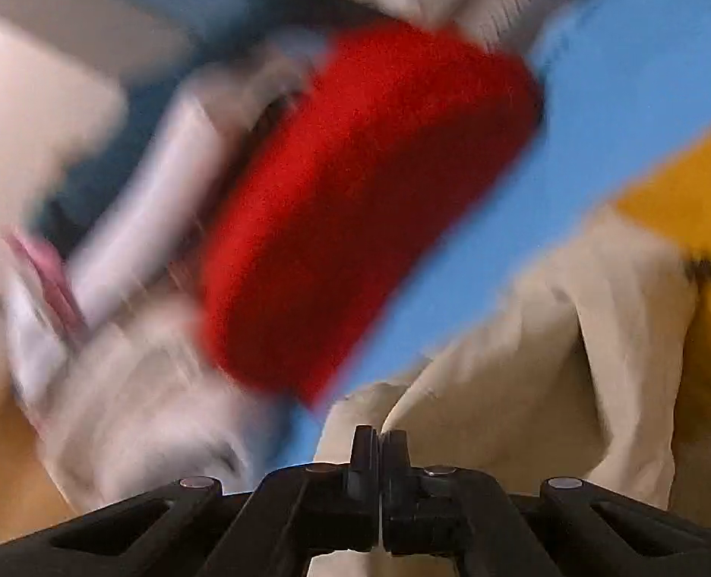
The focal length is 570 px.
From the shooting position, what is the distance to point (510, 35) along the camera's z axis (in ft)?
3.161

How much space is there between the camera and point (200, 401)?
2.941ft

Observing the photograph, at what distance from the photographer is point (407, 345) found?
68.7cm

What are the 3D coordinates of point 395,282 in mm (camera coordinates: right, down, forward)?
(54, -9, 781)

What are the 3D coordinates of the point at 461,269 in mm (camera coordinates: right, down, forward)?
(123, -23, 657)

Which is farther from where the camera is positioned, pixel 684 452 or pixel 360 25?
pixel 360 25

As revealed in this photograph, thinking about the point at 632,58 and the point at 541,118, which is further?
the point at 541,118

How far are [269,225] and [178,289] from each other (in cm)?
30.0

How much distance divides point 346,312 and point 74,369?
1.846 ft

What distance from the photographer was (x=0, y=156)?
4.222ft

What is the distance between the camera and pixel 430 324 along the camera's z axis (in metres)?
0.657

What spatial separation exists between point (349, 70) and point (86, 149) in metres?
0.815

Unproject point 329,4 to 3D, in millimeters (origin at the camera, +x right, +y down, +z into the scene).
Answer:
(-43, -428, 786)

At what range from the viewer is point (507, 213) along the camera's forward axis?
0.619 meters

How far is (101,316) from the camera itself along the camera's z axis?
95.5 cm

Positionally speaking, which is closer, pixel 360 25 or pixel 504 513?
pixel 504 513

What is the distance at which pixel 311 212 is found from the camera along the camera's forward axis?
2.288 ft

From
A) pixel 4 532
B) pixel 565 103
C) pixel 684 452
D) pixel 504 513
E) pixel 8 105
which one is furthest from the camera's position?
pixel 8 105

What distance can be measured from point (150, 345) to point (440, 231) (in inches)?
20.31

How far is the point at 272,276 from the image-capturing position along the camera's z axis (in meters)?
0.745

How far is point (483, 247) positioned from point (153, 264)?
1.787 ft

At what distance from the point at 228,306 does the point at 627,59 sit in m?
0.586

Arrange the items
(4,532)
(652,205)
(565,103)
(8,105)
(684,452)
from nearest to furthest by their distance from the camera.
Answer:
(684,452) < (652,205) < (565,103) < (4,532) < (8,105)
